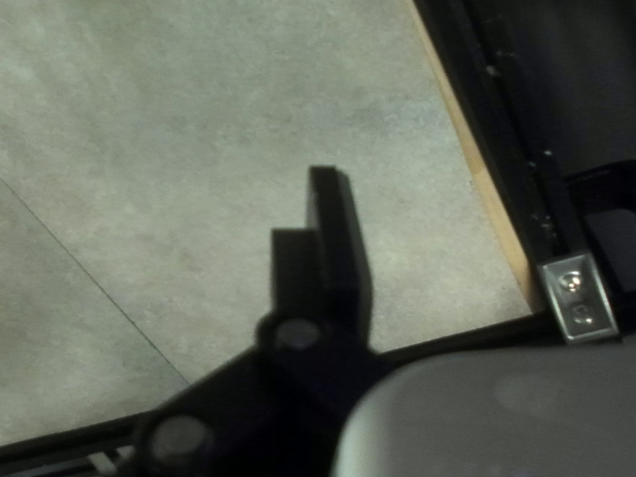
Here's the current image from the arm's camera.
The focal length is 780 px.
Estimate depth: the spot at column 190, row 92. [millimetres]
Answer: Approximately 256 mm
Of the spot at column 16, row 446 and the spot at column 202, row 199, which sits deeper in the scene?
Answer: The spot at column 16, row 446
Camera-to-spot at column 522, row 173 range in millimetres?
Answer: Approximately 279 mm
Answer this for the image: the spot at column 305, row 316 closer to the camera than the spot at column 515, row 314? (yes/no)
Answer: Yes
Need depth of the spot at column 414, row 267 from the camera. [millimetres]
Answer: Approximately 311 mm
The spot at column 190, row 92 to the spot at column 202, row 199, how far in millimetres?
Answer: Approximately 47 mm
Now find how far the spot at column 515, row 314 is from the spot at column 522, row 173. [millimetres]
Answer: Approximately 73 mm
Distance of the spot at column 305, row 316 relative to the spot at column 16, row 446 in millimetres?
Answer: Approximately 346 mm
